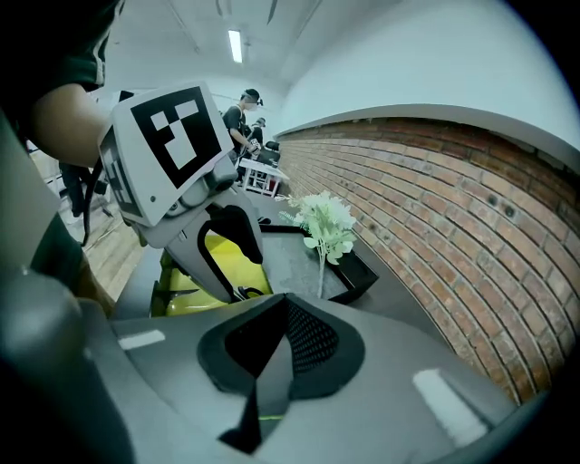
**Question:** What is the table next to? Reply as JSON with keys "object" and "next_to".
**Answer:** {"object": "table", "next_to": "brick wall"}

**Question:** How far off is the spot @ (358, 276) from whoever took this picture? Report lengths in centimetres.
**Answer:** 26.3 cm

**Question:** Measure the point at (294, 131) to the point at (401, 296), straight line. Report lengths in centimetres.
**Answer:** 263.9 cm

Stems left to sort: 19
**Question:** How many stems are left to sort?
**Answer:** There are 19 stems left to sort.

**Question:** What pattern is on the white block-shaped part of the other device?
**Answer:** A black-and-white square marker

**Question:** From the spot @ (358, 276), how far is the point at (278, 227)? Report lengths in centimetres.
**Answer:** 21.2 cm

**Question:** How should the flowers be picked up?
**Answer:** Gently, by the stem

